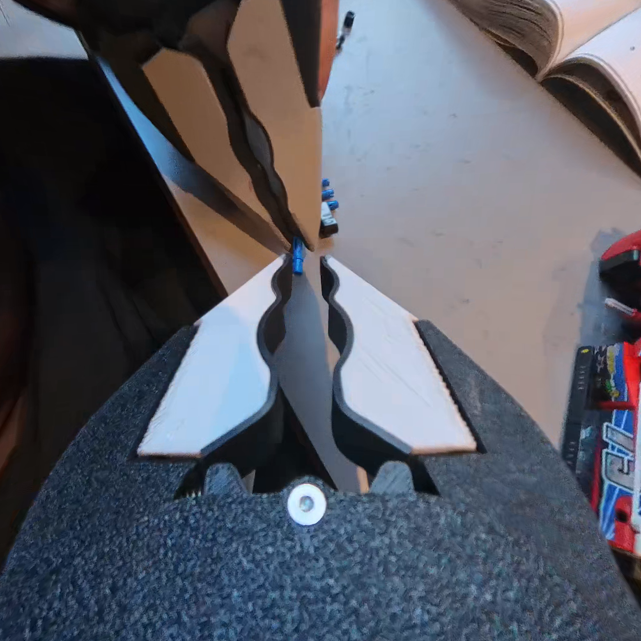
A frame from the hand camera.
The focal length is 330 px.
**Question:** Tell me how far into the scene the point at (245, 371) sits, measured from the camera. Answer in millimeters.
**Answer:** approximately 81 millimeters

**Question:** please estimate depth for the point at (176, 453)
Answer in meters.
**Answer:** approximately 0.064 meters

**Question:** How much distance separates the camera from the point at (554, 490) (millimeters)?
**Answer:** approximately 62 millimeters

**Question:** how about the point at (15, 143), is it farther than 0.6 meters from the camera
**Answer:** no

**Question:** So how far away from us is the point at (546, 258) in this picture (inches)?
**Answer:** approximately 8.8 inches

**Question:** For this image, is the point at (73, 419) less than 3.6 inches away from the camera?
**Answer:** no

